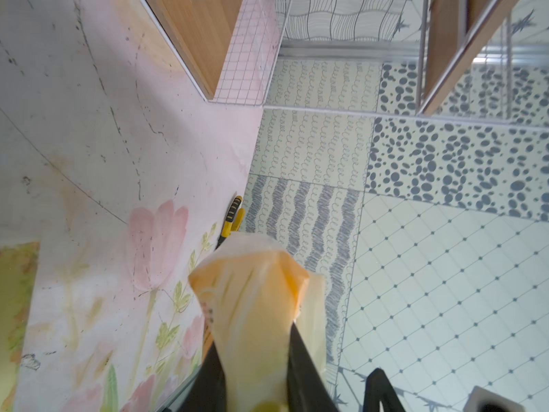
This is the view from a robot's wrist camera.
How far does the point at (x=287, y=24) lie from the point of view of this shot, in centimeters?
57.5 cm
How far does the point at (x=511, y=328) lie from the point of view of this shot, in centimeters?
46.3 cm
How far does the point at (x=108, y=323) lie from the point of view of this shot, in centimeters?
20.3 cm
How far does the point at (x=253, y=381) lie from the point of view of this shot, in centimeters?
6.7 cm
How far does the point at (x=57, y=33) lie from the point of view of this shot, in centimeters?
12.6 cm
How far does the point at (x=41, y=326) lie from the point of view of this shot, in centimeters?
14.7 cm
